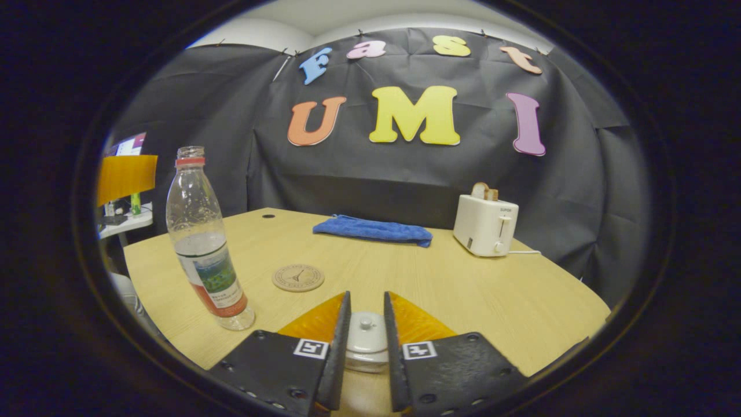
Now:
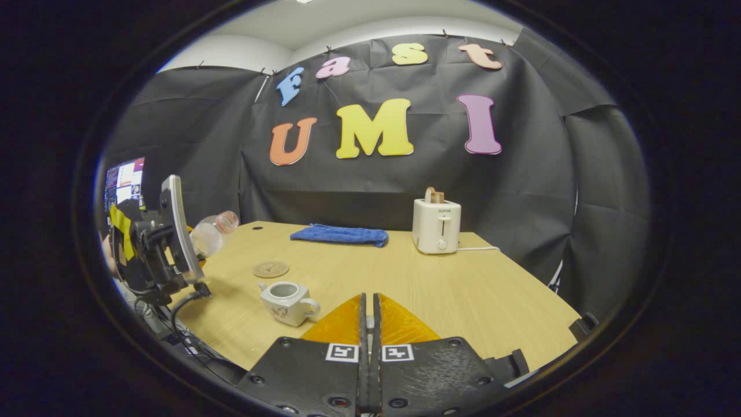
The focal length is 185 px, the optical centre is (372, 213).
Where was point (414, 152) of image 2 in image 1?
[460, 143]
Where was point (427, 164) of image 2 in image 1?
[474, 158]
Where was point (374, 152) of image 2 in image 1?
[415, 139]
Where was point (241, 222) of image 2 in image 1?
[248, 208]
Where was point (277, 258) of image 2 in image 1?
[302, 257]
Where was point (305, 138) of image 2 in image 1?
[331, 117]
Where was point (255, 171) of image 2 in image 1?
[268, 151]
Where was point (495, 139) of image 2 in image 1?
[540, 141]
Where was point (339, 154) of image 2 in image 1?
[373, 137]
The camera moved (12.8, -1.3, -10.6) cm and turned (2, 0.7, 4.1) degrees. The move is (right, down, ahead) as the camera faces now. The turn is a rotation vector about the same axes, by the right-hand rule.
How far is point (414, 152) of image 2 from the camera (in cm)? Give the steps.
In image 1: (460, 143)
Lens distortion: too large to triangulate
Depth by eye ≈ 70.3 cm
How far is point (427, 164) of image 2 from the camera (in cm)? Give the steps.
In image 1: (474, 158)
Lens distortion: too large to triangulate
Depth by eye ≈ 68.7 cm
